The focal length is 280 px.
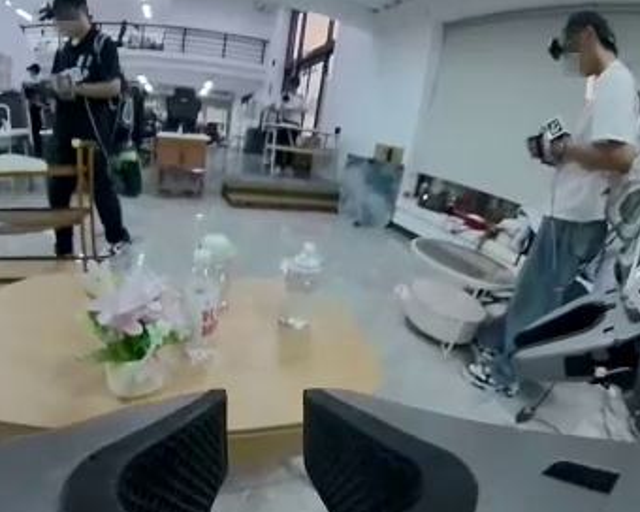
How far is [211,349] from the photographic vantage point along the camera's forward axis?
20.18 inches

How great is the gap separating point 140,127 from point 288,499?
4180 mm

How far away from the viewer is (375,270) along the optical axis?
7.402ft

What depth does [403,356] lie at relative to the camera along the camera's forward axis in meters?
1.356

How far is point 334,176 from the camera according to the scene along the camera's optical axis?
4.454 meters

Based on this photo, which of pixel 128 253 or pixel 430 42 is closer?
pixel 128 253

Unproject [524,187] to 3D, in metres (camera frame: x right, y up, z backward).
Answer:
(1.834, 0.596, -2.352)

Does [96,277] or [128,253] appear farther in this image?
[128,253]

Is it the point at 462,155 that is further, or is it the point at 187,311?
the point at 462,155

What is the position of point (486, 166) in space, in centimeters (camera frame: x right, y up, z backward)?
(163.9, 85.2, -263.9)

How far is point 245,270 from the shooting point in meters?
1.784

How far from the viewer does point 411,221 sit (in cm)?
328.5

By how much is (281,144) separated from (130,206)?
2.315 metres

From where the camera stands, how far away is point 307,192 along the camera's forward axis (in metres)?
3.553

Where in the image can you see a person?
[592,170]

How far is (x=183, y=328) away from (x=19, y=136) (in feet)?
12.377

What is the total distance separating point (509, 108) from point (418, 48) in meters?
1.271

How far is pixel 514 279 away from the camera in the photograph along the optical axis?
1.381 metres
